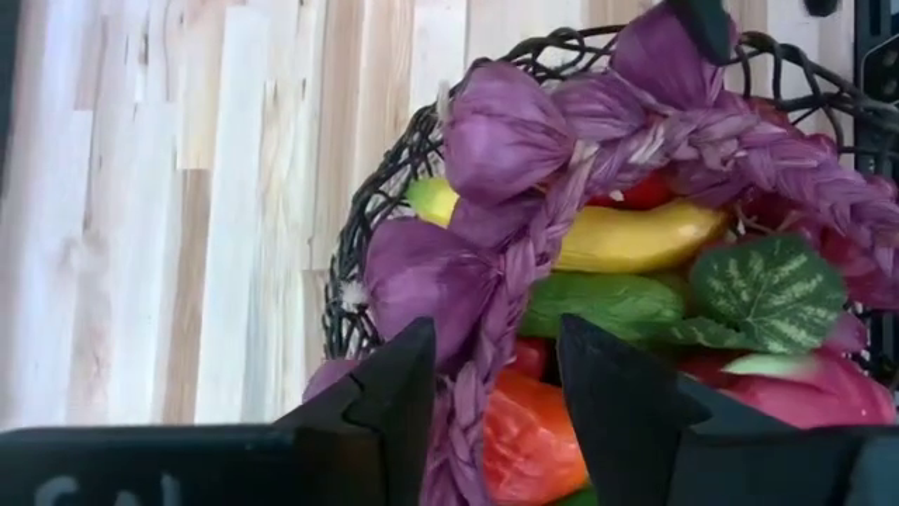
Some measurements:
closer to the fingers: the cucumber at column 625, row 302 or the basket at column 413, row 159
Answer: The cucumber.
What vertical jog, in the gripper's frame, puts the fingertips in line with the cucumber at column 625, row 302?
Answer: 41 mm down.
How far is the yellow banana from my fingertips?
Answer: 138 mm.
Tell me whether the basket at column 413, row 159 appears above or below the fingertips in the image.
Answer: Above.
